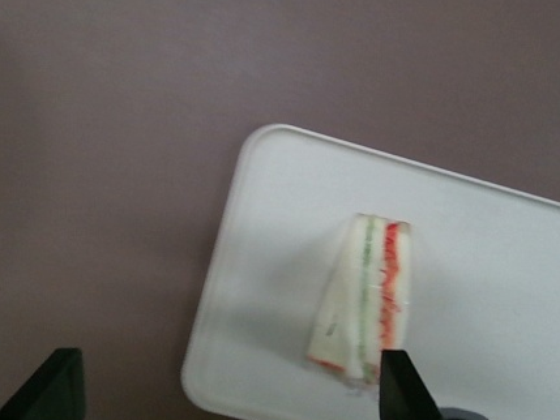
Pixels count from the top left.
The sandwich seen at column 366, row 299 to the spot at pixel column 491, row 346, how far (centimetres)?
Straight line: 13.3 cm.

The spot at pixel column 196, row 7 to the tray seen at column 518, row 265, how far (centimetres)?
Straight line: 36.2 cm.

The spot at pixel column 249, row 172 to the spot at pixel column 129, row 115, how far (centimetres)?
Straight line: 11.5 cm.

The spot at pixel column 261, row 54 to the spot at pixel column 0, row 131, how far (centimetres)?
Straight line: 23.4 cm.

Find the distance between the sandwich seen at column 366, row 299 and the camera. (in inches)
The depth is 17.0 in.

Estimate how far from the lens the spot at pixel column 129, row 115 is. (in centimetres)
43.2 cm or so.

